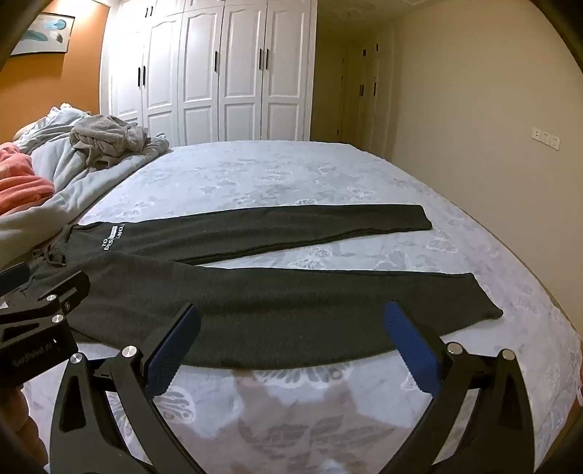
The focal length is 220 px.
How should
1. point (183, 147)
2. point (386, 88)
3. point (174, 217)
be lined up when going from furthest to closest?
point (386, 88) > point (183, 147) > point (174, 217)

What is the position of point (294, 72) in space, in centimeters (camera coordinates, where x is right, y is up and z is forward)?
(2.8, 149.7, 163.7)

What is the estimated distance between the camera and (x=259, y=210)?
1.574ft

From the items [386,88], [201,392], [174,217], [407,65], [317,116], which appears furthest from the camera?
[317,116]

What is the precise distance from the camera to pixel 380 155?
279.8 cm

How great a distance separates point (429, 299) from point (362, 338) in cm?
12.9

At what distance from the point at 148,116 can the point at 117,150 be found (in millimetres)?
1213

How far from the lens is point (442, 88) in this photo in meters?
1.435

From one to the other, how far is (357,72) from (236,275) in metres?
4.091

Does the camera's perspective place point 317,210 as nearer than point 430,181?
Yes

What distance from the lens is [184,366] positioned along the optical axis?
0.185 m

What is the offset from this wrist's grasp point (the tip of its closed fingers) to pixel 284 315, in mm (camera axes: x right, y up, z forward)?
(-9, -56, 125)

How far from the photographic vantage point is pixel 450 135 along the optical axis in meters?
1.524

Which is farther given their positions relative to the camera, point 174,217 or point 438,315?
point 174,217

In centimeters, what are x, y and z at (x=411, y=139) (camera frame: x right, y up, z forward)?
(136.6, 110.7, 210.0)

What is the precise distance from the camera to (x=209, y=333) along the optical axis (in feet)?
0.729

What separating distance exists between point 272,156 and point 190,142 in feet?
4.570

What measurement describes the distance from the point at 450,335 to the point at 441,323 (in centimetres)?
2.3

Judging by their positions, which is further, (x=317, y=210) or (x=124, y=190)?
(x=124, y=190)

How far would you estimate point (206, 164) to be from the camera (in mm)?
872

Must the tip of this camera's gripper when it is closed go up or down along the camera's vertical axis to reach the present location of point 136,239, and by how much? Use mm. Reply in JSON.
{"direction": "up", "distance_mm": 32}

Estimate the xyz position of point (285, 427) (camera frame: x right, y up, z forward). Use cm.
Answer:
(-0.5, -16.5, 14.3)

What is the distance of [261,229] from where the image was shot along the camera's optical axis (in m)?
0.407

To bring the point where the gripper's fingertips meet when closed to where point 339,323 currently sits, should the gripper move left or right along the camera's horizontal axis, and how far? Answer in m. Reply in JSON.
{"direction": "right", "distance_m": 0.056}

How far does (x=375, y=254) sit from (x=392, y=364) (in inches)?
8.12

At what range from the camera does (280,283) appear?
28.6 cm

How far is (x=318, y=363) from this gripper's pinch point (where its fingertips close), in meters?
0.120
